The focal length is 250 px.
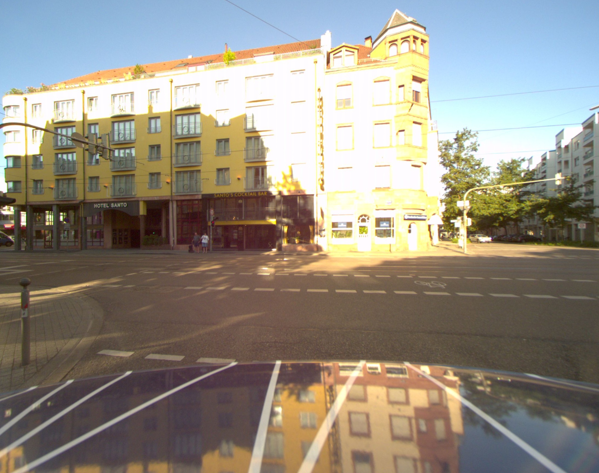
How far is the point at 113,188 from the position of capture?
23.5 m

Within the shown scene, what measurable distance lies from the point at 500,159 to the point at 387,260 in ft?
238

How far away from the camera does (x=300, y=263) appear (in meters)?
14.1

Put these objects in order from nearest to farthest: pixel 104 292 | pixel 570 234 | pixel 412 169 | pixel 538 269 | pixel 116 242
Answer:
pixel 104 292
pixel 538 269
pixel 412 169
pixel 116 242
pixel 570 234

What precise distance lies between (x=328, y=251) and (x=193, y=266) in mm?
12000

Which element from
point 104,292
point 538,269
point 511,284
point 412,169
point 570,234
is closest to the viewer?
point 104,292

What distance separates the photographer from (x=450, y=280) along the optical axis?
891cm

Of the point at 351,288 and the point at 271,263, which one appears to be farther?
the point at 271,263

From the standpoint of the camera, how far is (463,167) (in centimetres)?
4625

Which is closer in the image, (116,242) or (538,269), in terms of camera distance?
(538,269)

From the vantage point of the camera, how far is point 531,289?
24.4 ft

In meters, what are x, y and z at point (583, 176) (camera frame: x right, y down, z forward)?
(43.00, -9.18, 41.74)

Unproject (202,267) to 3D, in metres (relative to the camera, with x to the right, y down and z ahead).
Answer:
(-4.87, 1.53, 12.08)

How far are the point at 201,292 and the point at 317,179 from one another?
647 inches

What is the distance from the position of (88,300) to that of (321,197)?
58.7 feet

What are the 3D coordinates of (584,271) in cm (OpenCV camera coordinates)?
(1152, 144, 1115)

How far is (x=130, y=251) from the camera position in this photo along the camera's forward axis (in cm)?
2259

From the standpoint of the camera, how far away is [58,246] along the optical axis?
24611 millimetres

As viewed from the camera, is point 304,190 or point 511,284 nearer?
point 511,284

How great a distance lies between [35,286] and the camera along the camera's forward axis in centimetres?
770

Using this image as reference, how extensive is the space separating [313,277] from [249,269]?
367cm

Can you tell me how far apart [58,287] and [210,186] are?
1621 centimetres

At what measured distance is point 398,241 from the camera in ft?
69.2
